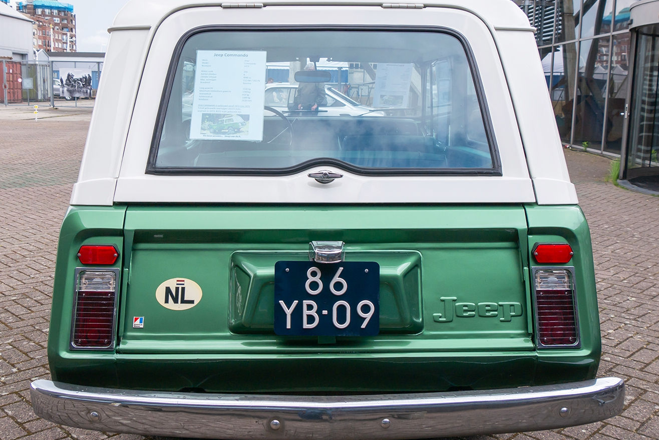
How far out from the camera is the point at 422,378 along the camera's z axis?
2.35m

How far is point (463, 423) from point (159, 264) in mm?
1141

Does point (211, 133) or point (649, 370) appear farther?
point (649, 370)

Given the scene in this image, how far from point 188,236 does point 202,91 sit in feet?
1.91

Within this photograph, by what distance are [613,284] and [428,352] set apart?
3721 millimetres

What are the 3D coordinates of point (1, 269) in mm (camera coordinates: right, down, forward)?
(-2807, 427, 5764)

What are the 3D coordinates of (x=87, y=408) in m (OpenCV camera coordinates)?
(-0.78, 0.60, 2.16)

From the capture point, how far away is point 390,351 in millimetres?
2313

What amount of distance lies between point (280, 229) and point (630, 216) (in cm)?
711

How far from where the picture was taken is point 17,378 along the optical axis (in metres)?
3.70

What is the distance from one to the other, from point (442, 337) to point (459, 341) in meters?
0.06

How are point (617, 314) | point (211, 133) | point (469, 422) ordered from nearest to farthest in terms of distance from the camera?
point (469, 422)
point (211, 133)
point (617, 314)

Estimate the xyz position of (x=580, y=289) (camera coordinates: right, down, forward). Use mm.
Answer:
(880, 244, 2346)

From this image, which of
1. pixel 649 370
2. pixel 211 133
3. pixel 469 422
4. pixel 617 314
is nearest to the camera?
pixel 469 422

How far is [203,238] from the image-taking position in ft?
7.60

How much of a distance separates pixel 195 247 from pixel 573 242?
133 centimetres

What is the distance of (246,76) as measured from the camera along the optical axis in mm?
2535

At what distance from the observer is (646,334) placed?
14.4 ft

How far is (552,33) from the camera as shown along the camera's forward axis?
17.1 metres

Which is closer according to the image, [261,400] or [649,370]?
[261,400]

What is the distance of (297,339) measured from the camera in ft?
7.65

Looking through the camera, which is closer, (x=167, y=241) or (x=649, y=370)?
(x=167, y=241)

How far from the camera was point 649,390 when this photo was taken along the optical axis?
3.61 meters
